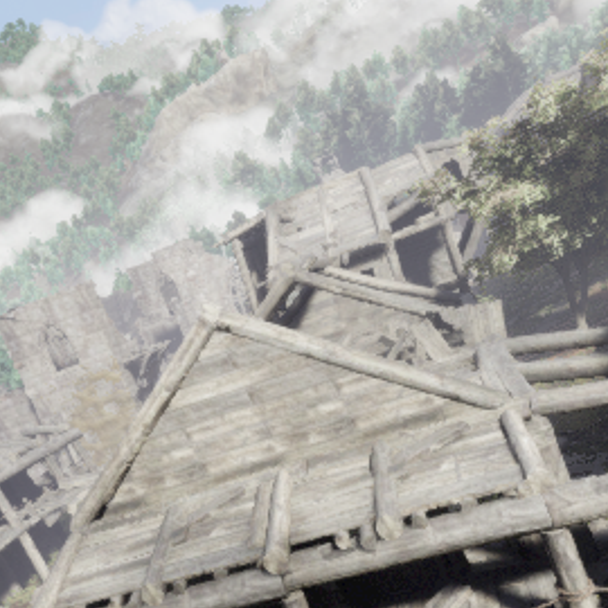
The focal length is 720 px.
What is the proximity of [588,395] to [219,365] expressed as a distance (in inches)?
251

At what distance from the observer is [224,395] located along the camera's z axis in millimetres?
13116

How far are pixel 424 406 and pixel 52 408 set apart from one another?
3574 cm

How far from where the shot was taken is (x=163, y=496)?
13599mm

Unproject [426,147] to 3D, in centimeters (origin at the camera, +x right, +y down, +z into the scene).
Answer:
(527, -637, 3410)

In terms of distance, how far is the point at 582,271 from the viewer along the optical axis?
24.5 metres

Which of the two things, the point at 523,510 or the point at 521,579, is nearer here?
the point at 523,510

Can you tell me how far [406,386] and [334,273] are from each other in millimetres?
14196

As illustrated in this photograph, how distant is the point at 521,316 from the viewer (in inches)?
1352

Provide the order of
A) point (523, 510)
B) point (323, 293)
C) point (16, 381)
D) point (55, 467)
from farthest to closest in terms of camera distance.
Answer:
point (16, 381)
point (55, 467)
point (323, 293)
point (523, 510)

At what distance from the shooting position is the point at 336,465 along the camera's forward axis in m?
12.8

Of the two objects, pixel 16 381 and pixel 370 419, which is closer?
pixel 370 419

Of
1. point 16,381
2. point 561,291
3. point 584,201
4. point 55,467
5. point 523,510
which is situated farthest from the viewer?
point 16,381

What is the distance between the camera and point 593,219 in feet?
72.6

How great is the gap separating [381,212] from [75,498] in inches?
677

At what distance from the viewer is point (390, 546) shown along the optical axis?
10592 mm

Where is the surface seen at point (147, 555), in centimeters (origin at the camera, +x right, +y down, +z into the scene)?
(-280, 447, 1212)

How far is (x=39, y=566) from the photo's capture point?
2718 centimetres

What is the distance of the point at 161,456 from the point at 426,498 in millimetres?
5363

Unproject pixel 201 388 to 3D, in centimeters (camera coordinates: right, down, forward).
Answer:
(-189, 160, 1315)

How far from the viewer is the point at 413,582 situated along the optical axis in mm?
12826

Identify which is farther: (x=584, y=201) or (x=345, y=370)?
(x=584, y=201)

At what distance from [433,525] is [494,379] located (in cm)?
435
